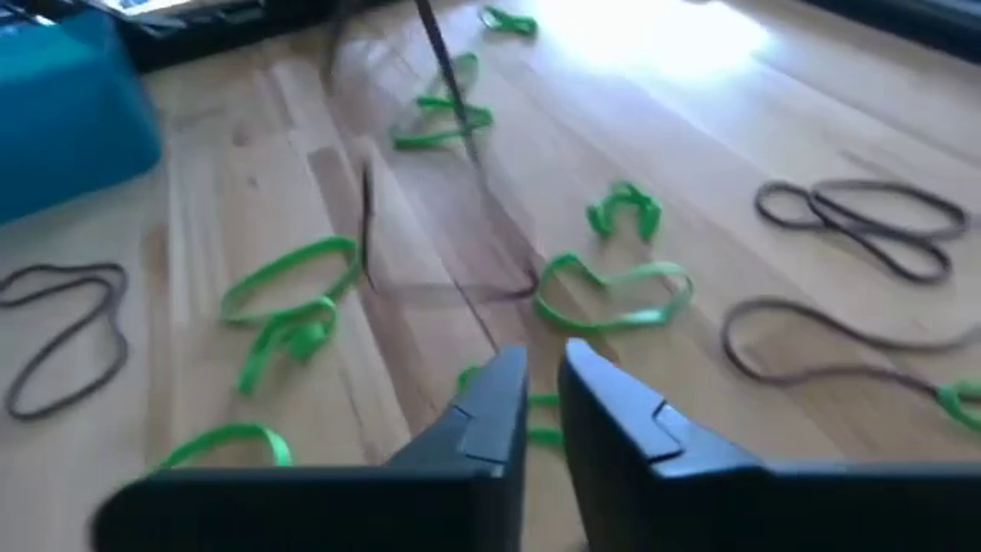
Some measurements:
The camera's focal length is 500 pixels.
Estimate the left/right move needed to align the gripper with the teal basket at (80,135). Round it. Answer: 27 cm to the left
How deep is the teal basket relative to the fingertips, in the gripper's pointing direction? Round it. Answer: 22 cm
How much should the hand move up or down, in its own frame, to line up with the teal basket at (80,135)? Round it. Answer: 3 cm up
